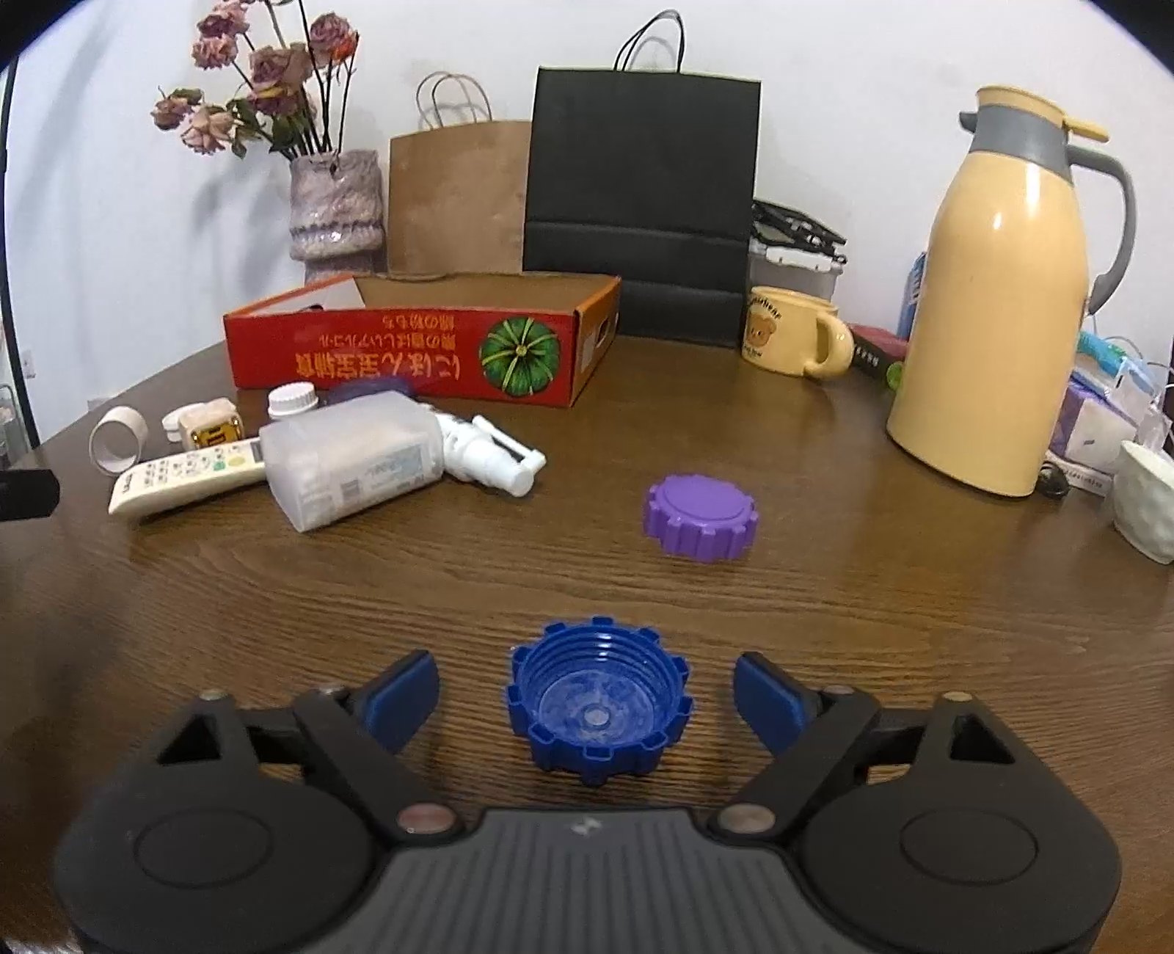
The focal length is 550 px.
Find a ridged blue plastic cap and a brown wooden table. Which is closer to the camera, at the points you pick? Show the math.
Ridged blue plastic cap: pixel (599, 705), depth ≈ 15.4 cm
Brown wooden table: pixel (844, 624), depth ≈ 20.8 cm
Depths: 15.4 < 20.8
Answer: ridged blue plastic cap
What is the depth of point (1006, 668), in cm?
18.3
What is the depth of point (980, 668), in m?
0.184
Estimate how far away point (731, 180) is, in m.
0.486
